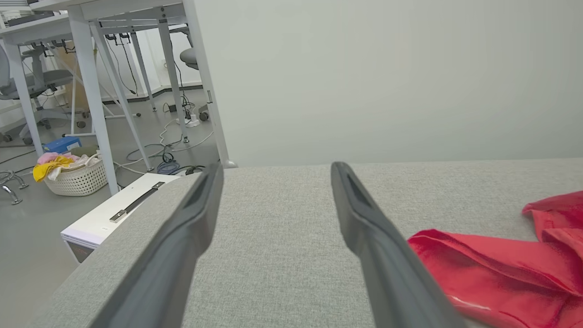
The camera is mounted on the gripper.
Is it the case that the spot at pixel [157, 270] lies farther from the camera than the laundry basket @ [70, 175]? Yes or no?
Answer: no
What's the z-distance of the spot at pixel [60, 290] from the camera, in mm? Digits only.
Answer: 305
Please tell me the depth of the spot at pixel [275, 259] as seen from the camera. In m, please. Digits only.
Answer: 0.300
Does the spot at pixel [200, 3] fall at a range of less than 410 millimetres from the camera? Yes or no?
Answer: no
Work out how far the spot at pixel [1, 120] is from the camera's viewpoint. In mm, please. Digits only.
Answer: 1992
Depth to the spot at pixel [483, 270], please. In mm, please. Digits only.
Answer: 242
